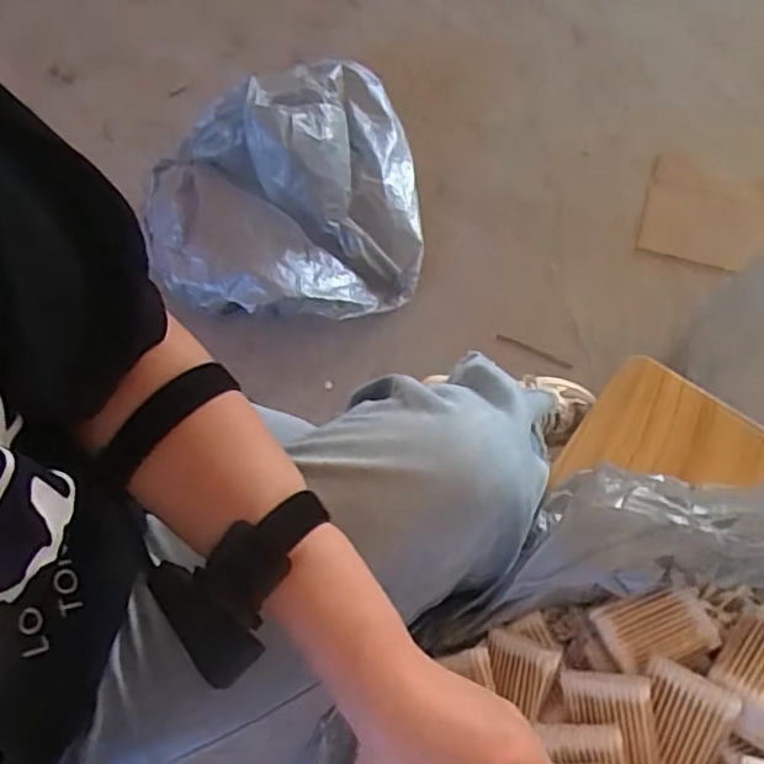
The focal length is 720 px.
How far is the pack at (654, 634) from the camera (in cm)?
50.0
